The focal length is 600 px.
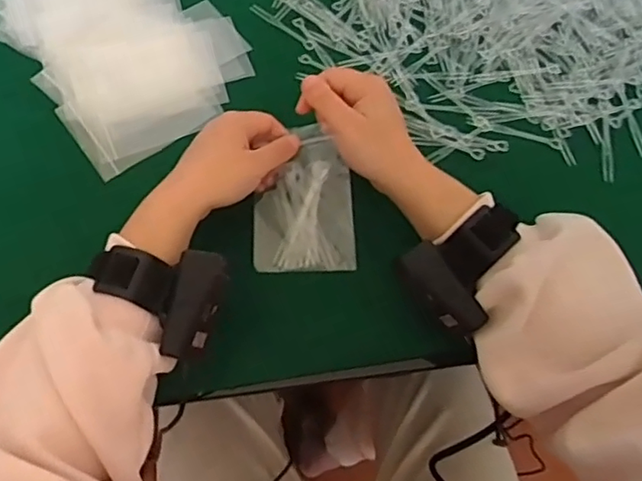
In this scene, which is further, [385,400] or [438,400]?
[385,400]

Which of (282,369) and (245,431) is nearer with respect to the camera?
(282,369)

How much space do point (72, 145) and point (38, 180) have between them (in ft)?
0.137

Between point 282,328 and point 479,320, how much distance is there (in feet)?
0.568

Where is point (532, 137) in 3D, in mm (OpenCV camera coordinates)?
(189, -94, 557)

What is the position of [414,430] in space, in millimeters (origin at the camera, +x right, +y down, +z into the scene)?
(102, 211, 696)

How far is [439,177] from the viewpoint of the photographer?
18.14 inches

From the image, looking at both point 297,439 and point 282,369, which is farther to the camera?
point 297,439

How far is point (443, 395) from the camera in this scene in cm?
67.6

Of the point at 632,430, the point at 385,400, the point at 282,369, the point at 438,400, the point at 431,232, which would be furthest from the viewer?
the point at 385,400

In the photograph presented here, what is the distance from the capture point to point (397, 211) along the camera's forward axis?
481 millimetres

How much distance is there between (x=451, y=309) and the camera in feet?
1.412

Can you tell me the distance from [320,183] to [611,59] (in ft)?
1.097

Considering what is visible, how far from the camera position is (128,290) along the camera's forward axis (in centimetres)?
38.2

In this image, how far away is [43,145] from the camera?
0.482 metres

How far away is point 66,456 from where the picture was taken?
1.156 feet

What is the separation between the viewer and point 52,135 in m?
0.486

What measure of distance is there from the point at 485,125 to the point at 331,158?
16.2cm

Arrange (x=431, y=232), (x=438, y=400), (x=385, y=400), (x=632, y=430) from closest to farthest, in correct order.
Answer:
(x=632, y=430), (x=431, y=232), (x=438, y=400), (x=385, y=400)

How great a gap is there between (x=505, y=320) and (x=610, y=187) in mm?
206

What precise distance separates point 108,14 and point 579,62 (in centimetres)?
46.6

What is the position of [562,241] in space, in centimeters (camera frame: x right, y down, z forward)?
(16.4, -0.1, 42.9)

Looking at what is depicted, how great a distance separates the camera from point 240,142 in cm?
44.9
